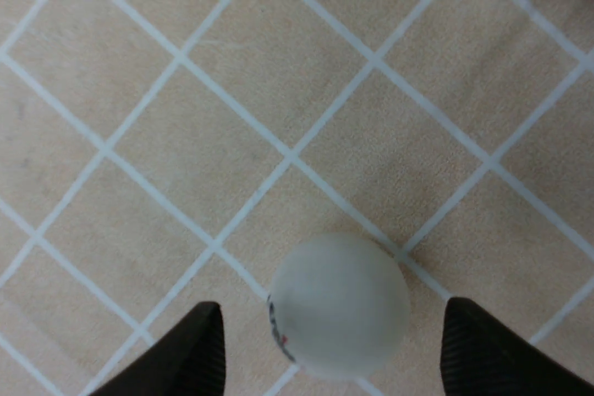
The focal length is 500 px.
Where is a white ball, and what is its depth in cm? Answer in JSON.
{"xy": [339, 296], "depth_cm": 12.5}
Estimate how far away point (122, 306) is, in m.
0.171
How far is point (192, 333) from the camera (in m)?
0.098
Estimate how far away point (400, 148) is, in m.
0.155
